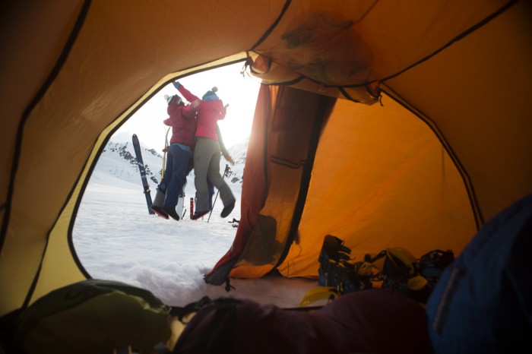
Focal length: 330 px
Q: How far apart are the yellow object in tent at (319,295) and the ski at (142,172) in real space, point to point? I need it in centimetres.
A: Roughly 370.2 centimetres.
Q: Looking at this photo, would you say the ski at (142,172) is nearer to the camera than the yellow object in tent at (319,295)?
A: No.
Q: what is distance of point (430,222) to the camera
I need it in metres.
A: Roughly 2.071 metres.
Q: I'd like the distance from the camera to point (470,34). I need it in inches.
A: Roughly 55.8 inches.
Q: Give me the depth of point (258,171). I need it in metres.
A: Roughly 1.986 metres.
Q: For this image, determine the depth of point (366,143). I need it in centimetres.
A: Roughly 207.4 centimetres.
